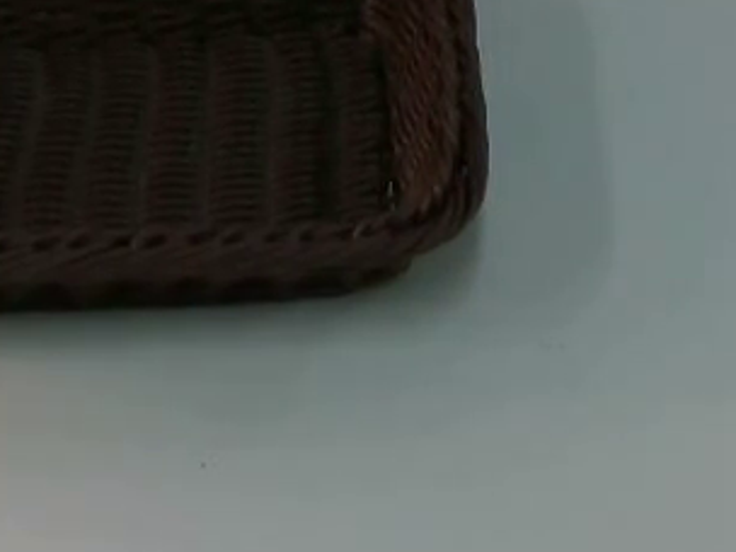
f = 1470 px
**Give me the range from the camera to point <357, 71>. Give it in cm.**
about 57.2 cm

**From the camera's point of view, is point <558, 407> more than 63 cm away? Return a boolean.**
false

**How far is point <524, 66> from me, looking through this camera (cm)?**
about 58.5 cm

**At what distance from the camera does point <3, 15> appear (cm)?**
about 58.8 cm

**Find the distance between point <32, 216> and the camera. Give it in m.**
about 0.529 m

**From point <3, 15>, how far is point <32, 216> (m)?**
about 0.104 m

